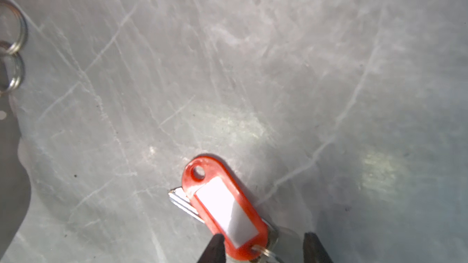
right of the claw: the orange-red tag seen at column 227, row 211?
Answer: No
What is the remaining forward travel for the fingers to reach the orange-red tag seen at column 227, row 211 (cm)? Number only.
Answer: 1.3
